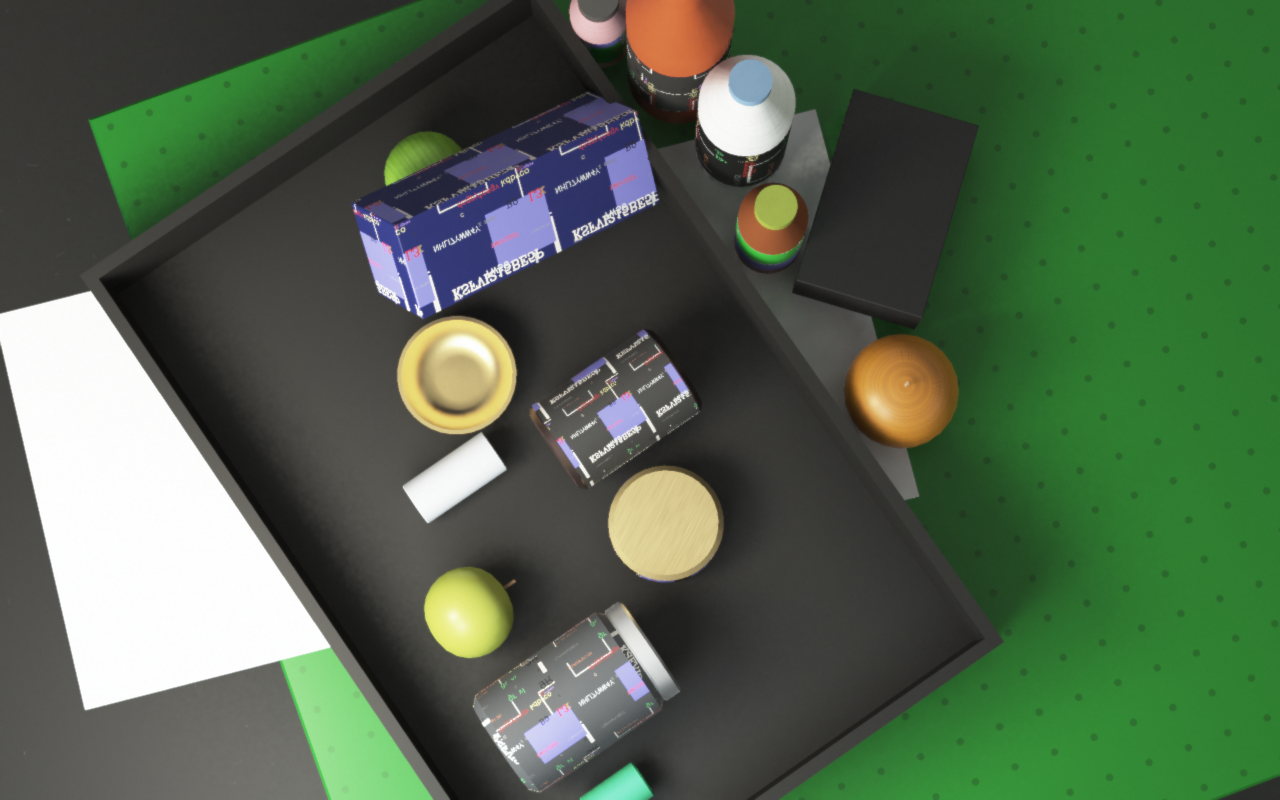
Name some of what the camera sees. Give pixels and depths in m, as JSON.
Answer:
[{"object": "bowl", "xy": [456, 375], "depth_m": 2.006}, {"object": "can", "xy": [665, 524], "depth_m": 1.962}]

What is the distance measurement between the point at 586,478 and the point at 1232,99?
57.7cm

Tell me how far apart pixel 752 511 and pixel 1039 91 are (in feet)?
1.282

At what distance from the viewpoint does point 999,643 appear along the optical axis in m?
1.914

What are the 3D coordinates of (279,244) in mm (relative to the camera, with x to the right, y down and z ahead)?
(-273, -118, 2022)

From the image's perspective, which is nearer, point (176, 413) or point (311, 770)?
point (176, 413)

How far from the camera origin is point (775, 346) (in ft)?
6.434

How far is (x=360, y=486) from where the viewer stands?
200.1cm

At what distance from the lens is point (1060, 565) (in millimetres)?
1997

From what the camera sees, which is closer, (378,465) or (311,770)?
(378,465)

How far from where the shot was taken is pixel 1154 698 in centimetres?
198.5

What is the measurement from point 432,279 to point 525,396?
15.9cm

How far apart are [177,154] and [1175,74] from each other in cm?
76.5

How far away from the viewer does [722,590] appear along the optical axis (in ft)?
6.531

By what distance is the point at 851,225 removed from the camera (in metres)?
1.964

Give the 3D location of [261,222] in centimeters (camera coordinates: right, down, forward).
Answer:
(-28.7, -13.5, 202.4)

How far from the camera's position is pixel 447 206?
1876mm
